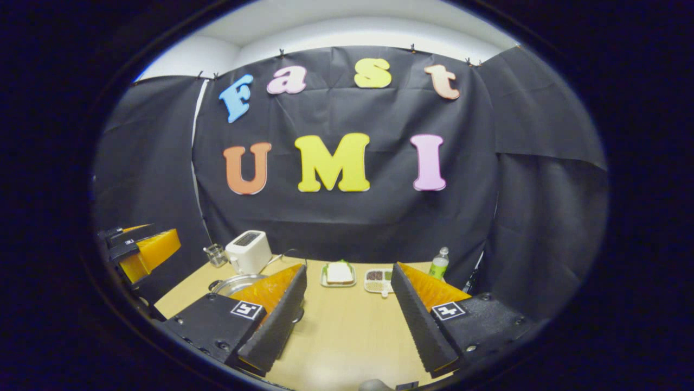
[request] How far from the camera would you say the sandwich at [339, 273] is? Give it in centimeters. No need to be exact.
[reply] 65 cm
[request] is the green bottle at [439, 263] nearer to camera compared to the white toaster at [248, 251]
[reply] Yes
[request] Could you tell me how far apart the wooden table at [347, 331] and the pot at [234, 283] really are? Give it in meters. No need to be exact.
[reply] 0.38 m
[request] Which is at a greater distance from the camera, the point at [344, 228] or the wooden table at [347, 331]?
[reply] The point at [344, 228]
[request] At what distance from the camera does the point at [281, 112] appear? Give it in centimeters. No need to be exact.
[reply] 76 cm
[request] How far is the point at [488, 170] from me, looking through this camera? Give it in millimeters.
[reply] 732 mm
